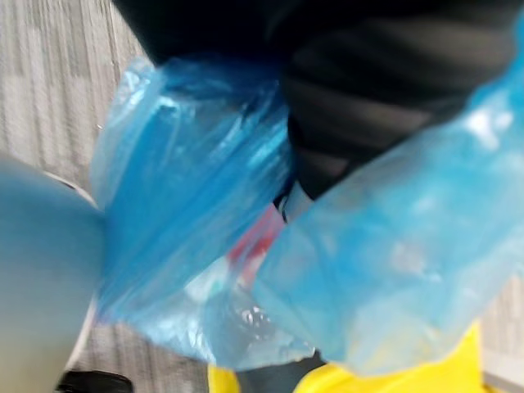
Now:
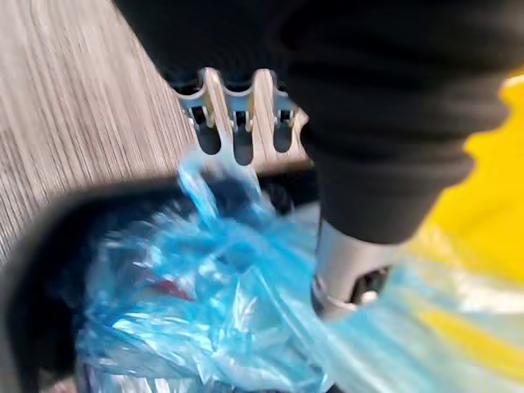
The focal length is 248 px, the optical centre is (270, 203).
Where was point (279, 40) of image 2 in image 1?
on the gripper
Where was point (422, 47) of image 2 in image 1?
on the gripper
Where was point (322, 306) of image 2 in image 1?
on the gripper
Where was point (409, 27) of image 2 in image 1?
on the gripper
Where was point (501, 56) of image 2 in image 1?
on the gripper
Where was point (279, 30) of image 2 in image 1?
on the gripper
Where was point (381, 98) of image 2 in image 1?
on the gripper
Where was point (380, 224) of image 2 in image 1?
on the gripper
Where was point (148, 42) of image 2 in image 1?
on the gripper
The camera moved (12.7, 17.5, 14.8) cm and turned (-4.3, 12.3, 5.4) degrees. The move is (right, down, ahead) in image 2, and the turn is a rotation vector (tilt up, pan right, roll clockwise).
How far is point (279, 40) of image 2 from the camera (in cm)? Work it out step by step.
Match in image 1: it moves with the camera, so can't triangulate
Estimated depth ≈ 5.5 cm
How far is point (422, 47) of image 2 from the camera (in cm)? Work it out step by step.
Match in image 1: it moves with the camera, so can't triangulate
Estimated depth ≈ 4.2 cm
